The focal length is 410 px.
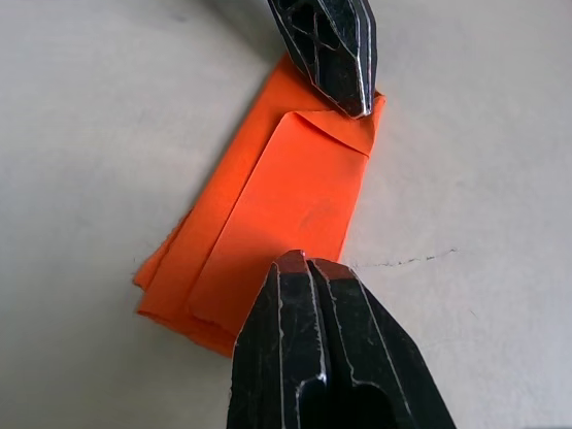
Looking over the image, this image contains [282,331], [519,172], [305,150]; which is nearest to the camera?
[282,331]

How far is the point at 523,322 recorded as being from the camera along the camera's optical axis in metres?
0.123

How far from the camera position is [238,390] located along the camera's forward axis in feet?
0.196

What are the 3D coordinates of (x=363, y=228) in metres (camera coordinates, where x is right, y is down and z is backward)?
(0.023, 0.004, -0.121)

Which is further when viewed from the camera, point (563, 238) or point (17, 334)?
point (563, 238)

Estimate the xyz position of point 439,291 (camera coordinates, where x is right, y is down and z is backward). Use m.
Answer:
(0.045, 0.023, -0.119)

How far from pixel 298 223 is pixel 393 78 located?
0.083 m

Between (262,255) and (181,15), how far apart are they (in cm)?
9.3

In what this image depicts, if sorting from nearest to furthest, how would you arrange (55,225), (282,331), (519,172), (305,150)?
(282,331) < (55,225) < (305,150) < (519,172)

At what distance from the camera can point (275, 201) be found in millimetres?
119

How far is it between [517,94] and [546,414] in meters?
0.143

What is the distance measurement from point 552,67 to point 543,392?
0.181 meters

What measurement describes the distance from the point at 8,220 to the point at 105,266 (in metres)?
0.024

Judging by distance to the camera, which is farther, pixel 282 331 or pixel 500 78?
pixel 500 78

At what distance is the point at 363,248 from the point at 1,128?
0.101 meters

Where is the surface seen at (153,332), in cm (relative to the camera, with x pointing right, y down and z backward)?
(-2.9, 2.6, -8.9)

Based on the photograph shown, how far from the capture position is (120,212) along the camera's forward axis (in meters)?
0.099

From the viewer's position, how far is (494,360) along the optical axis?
11.3 cm

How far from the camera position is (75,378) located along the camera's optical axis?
0.079m

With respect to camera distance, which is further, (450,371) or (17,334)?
(450,371)

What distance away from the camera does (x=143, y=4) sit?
0.139 meters

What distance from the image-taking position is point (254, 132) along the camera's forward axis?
0.129 meters

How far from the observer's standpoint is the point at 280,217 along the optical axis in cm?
11.7
